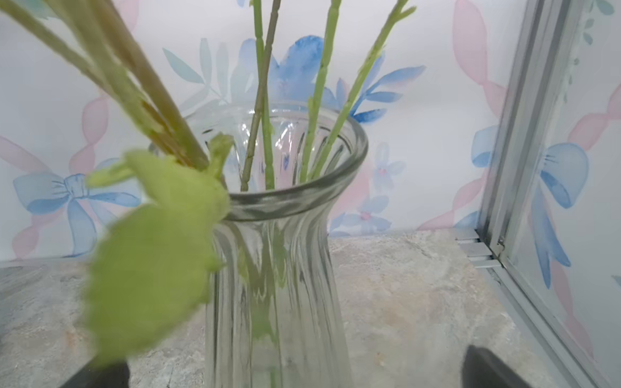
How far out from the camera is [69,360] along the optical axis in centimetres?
31.6

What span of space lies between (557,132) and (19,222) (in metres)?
0.62

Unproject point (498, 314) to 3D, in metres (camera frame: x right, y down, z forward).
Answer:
(0.176, 0.105, 0.354)

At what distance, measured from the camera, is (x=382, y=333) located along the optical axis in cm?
33.8

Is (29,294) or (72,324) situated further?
(29,294)

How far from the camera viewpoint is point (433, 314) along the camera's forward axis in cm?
35.4

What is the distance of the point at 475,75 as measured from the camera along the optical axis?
39.1cm

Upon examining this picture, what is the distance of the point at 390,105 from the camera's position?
398 millimetres

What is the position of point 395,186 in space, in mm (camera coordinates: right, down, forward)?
(104, -10, 451)

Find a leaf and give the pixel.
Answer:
[152,265]

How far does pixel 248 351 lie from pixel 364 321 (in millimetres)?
176

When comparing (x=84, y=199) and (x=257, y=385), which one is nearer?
(x=257, y=385)

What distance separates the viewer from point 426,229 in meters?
0.45

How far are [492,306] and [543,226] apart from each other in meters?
0.12

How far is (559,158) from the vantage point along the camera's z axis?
0.38 meters

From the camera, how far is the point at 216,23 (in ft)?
1.11

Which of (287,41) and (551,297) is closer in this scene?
(287,41)

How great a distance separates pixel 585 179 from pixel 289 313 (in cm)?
32.8

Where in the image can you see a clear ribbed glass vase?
(279, 314)
